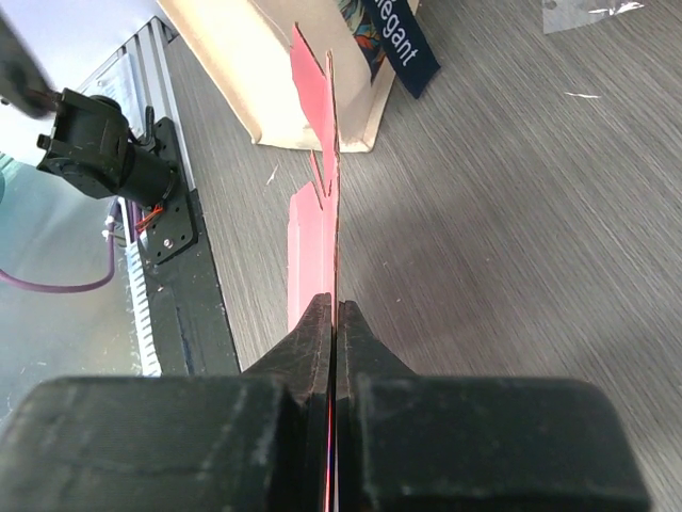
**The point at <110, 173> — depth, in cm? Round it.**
Around 42 centimetres.

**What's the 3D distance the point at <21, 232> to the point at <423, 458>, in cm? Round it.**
Around 84 centimetres.

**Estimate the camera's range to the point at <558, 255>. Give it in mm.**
Around 299 millimetres.

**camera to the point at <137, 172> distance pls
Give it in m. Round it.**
Around 0.46 metres.

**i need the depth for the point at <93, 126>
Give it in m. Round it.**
Around 0.40 metres.

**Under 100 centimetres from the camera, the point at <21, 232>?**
Yep.

